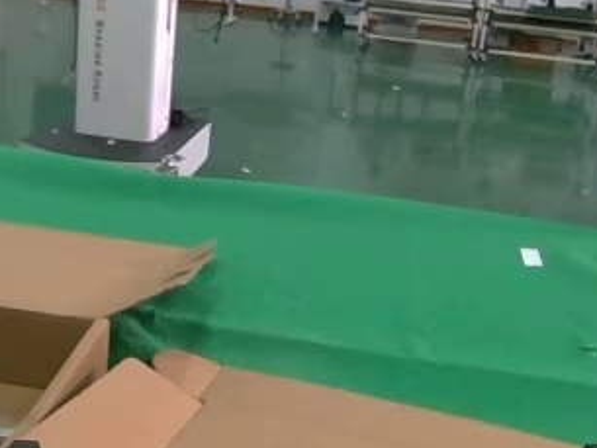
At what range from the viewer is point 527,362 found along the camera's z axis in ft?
1.816

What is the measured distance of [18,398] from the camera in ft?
1.502

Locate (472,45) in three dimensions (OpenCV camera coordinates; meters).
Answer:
(1.304, -1.340, 5.737)

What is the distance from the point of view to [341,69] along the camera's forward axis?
5.070 meters

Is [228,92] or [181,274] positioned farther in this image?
[228,92]

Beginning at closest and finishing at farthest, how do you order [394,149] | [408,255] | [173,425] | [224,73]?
[173,425]
[408,255]
[394,149]
[224,73]

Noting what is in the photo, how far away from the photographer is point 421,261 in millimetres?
688

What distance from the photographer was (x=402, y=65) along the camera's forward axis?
17.510 ft

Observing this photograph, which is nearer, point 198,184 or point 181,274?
point 181,274

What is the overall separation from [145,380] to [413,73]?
4.902m

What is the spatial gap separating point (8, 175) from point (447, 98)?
13.394 ft

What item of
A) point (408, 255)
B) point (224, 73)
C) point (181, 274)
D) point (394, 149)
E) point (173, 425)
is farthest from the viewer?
point (224, 73)

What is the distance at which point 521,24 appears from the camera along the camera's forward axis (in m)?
5.638

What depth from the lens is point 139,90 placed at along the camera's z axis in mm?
2502

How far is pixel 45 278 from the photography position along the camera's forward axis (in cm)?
53.8

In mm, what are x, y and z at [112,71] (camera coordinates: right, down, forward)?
(-617, -506, 2481)

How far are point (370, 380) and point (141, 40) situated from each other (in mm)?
2117

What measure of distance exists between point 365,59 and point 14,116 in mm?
2641

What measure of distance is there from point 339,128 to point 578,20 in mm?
2696

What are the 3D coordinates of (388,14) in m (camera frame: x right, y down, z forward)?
(0.700, -1.634, 5.901)

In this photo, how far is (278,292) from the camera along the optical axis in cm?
60.8

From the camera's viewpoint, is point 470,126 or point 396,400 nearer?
point 396,400

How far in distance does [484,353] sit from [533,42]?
5.638 metres
